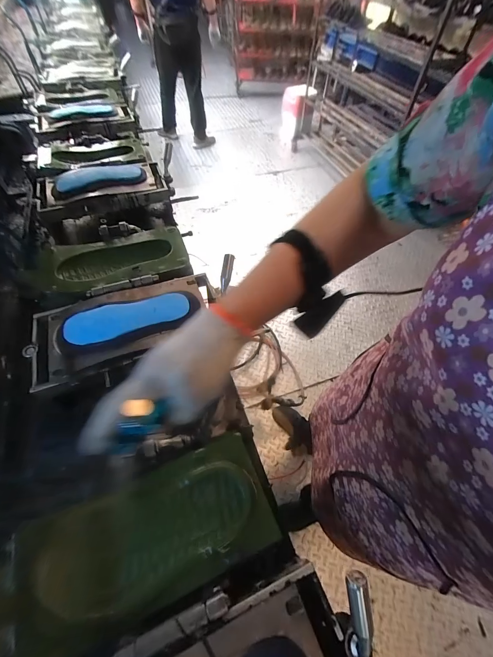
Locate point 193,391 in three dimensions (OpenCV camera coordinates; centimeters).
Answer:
(-4.7, 5.6, 25.1)

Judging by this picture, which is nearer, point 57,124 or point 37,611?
point 37,611

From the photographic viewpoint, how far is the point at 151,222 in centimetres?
109.7

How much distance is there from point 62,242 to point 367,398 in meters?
1.069

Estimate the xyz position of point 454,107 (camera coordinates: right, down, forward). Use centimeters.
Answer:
(14.6, -15.5, 19.9)

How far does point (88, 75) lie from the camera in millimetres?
1803

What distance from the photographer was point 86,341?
1.847 feet

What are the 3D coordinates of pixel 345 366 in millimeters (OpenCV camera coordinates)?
(525, 200, 1501)

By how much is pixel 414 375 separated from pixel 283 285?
146mm

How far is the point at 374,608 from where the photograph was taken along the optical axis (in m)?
0.971

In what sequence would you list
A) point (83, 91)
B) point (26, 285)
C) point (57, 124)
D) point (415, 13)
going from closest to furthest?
1. point (26, 285)
2. point (57, 124)
3. point (83, 91)
4. point (415, 13)

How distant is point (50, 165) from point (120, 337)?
87.0 cm

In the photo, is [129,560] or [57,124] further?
[57,124]

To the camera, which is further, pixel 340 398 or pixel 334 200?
pixel 340 398

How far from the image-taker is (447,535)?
229 millimetres

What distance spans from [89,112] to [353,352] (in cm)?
177.1

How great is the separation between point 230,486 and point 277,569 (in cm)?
18.8

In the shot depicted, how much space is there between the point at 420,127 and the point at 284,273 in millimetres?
160

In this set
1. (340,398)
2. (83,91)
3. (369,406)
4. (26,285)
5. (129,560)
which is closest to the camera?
(369,406)

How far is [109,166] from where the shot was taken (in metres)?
0.998

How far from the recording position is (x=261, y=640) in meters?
0.340

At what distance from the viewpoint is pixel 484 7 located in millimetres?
1637

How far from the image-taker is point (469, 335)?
0.568 feet
